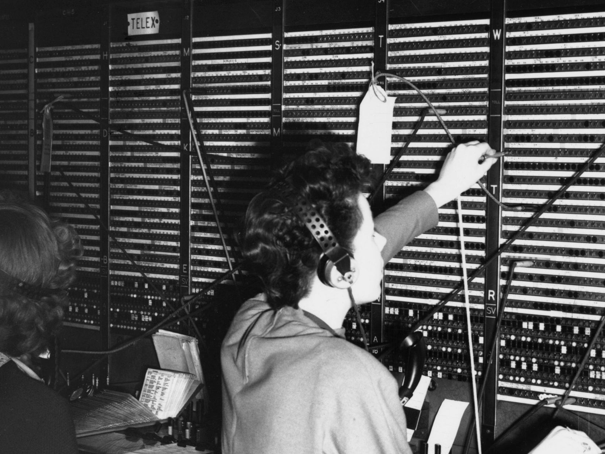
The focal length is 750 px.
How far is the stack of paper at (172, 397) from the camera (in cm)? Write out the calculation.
Edges: (142, 385), (198, 385)
True size: about 21.1 cm
Apparent size = 198 - 142 = 56 px
Distance = focal length * true size / apparent size = 750 * 21.1 / 56 = 282.6 cm
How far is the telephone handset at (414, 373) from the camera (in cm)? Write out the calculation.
Edges: (414, 331), (411, 397)
True size: about 19.4 cm
Apparent size = sqrt((414 - 411)^2 + (397 - 331)^2) = 66 px
Distance = focal length * true size / apparent size = 750 * 19.4 / 66 = 220.5 cm
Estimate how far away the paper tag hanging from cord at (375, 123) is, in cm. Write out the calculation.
Edges: (378, 85), (372, 163)
True size: about 25.5 cm
Apparent size = sqrt((378 - 372)^2 + (163 - 85)^2) = 78 px
Distance = focal length * true size / apparent size = 750 * 25.5 / 78 = 245.2 cm
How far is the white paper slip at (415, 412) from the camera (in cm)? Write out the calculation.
Edges: (427, 376), (407, 441)
True size: about 22.3 cm
Apparent size = sqrt((427 - 407)^2 + (441 - 376)^2) = 68 px
Distance = focal length * true size / apparent size = 750 * 22.3 / 68 = 246.0 cm
